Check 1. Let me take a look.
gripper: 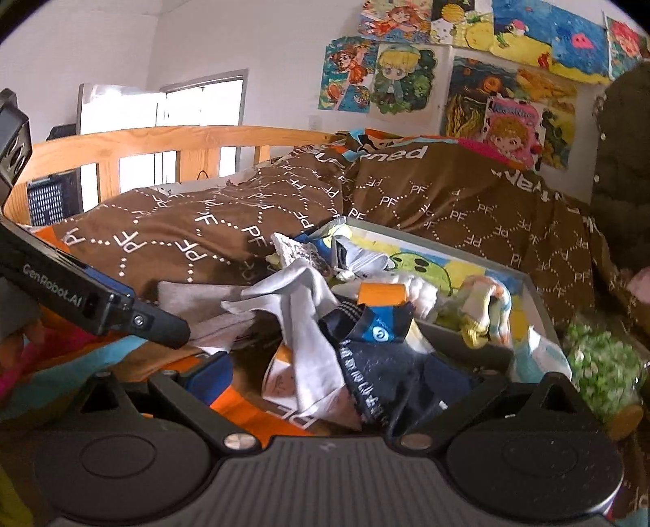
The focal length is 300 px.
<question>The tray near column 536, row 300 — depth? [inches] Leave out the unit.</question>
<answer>14.8</answer>
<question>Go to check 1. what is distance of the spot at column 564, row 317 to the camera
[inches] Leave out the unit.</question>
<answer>14.0</answer>
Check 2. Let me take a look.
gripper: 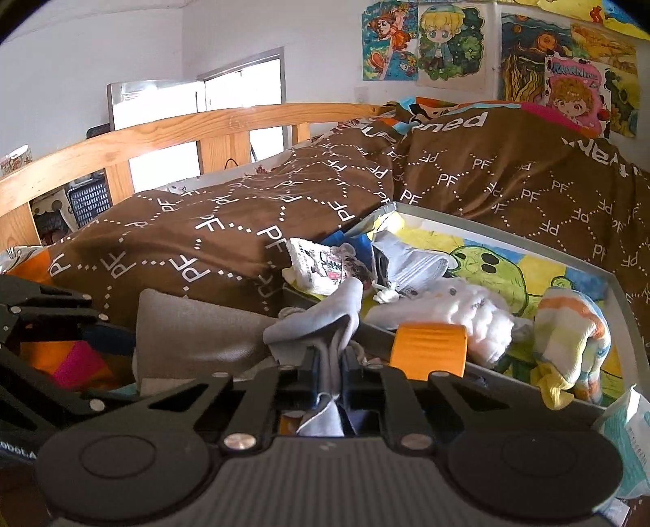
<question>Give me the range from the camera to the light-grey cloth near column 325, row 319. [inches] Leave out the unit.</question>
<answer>5.9</answer>
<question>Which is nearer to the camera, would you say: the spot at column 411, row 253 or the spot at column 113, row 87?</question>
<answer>spot at column 411, row 253</answer>
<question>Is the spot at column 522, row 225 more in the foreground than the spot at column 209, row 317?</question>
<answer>no</answer>
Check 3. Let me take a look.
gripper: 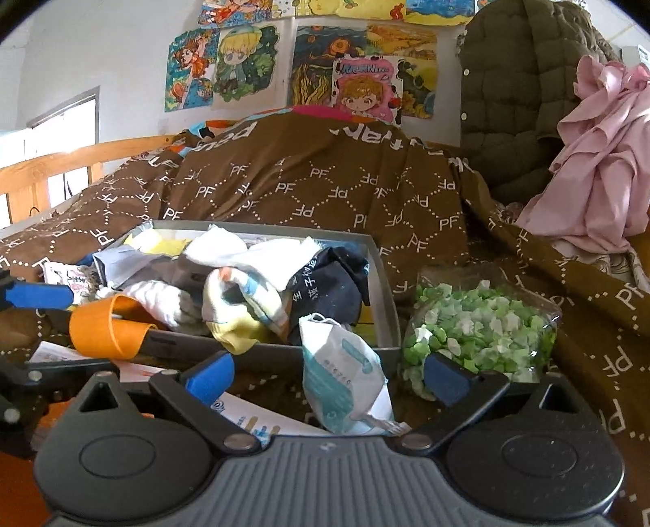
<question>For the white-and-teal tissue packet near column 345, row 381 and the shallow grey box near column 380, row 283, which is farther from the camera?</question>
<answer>shallow grey box</answer>
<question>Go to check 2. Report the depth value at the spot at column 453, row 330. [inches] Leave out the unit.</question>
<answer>6.0</answer>
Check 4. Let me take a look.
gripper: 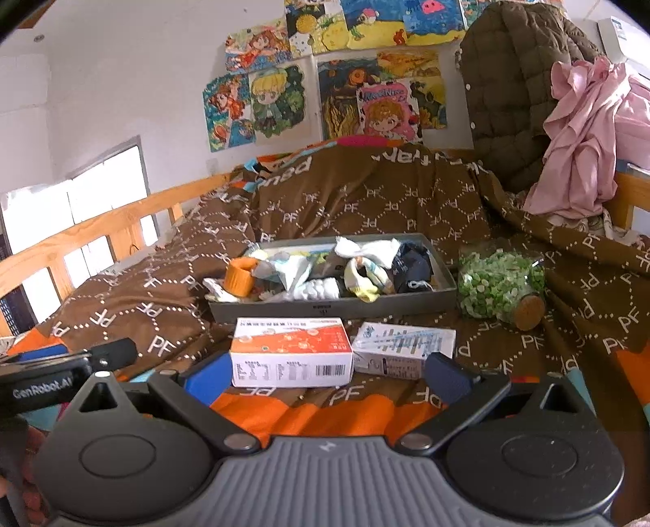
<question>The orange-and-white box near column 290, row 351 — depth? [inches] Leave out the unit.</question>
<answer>11.8</answer>
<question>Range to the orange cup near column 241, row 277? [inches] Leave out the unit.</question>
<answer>16.3</answer>
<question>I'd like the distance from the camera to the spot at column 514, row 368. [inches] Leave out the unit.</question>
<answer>10.1</answer>
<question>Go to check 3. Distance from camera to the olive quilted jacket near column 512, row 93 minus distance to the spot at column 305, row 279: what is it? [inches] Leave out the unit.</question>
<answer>10.9</answer>
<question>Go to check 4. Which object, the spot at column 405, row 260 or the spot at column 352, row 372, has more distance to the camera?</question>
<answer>spot at column 405, row 260</answer>
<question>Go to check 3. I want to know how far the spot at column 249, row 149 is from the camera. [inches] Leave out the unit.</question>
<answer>22.3</answer>
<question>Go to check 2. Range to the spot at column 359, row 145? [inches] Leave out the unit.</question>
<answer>25.2</answer>
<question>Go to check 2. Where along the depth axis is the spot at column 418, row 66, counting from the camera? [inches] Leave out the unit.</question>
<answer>34.8</answer>
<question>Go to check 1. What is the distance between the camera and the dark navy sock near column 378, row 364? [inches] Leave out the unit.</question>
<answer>8.2</answer>
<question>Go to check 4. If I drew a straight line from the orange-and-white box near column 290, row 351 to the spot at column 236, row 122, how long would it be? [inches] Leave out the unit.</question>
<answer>50.6</answer>
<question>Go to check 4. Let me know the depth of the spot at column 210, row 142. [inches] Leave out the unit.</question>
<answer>50.2</answer>
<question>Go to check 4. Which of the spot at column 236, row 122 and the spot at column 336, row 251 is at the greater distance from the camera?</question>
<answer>spot at column 236, row 122</answer>
